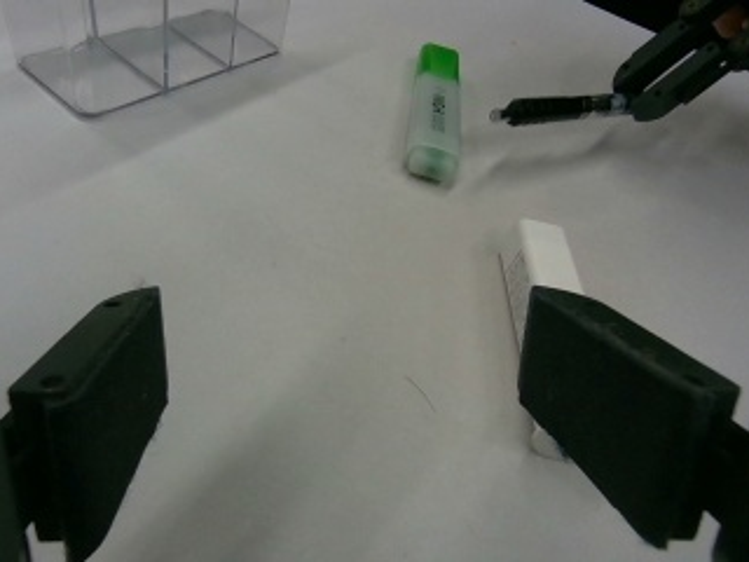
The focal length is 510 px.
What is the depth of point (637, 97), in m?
0.26
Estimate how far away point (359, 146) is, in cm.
24.4
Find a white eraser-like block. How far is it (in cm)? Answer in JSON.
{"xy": [537, 258], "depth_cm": 18.3}
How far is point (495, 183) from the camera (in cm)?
24.6
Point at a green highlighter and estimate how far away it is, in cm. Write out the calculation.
Pixel: (434, 125)
Opposite edges: (412, 110), (459, 115)
Apparent size = √((459 − 412)² + (115 − 110)²) = 47 px
Actual size ≈ 2.3 cm
Depth = focal length × actual size / apparent size = 510 × 2.3 / 47 = 25.0 cm
